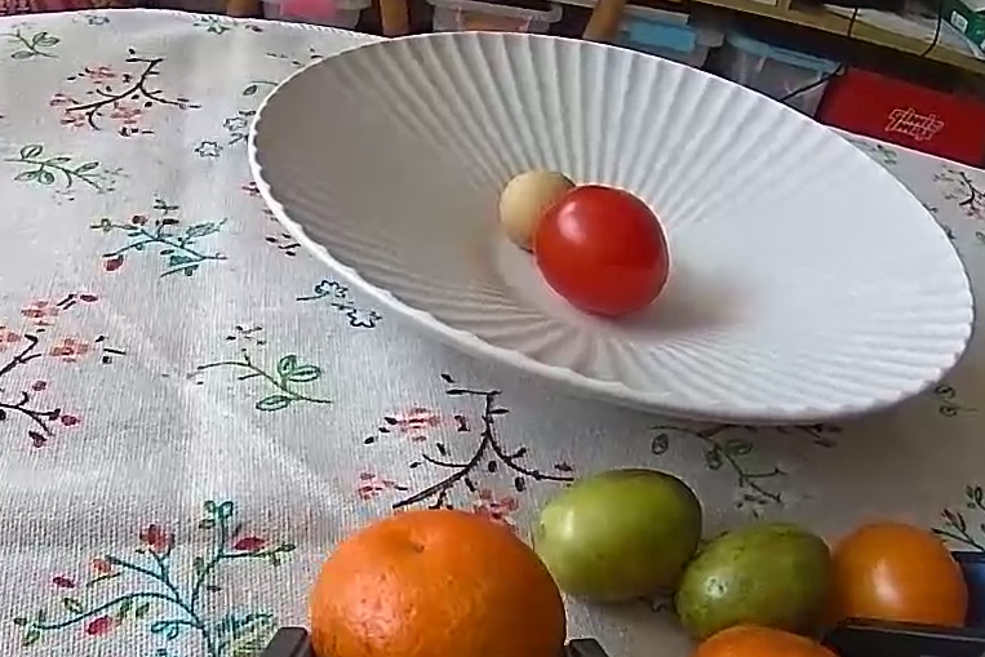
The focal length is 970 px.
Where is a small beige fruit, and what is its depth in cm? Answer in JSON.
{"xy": [541, 189], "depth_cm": 27.3}
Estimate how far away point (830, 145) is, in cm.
30.6
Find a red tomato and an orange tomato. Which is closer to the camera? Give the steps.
Red tomato: pixel (598, 247), depth: about 25.0 cm
Orange tomato: pixel (892, 573), depth: about 18.3 cm
Comparison: 18.3 < 25.0
Answer: orange tomato
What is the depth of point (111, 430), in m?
0.211
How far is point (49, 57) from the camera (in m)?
0.333
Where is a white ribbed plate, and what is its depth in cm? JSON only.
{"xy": [813, 293], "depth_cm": 26.7}
